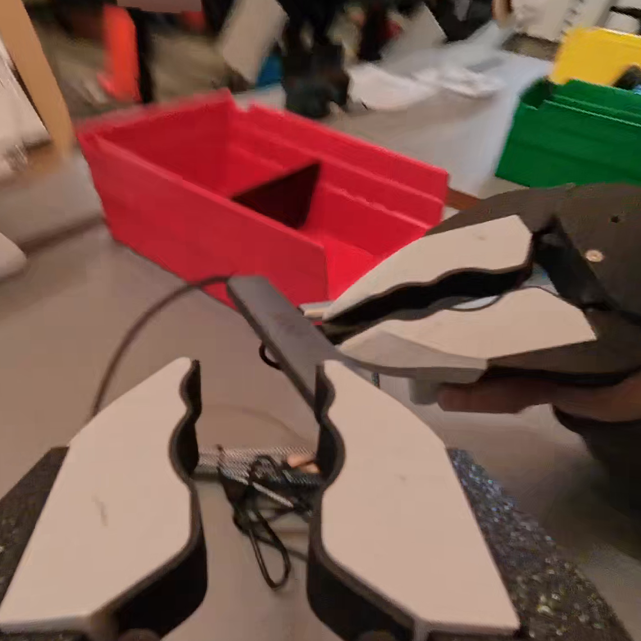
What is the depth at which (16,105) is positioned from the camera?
0.366m

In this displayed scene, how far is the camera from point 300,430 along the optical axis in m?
0.321

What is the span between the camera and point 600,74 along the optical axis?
135.7cm

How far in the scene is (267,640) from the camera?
0.203 metres

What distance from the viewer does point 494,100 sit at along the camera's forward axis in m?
1.166

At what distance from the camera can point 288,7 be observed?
10.786ft

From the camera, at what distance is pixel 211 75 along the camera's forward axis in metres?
3.903
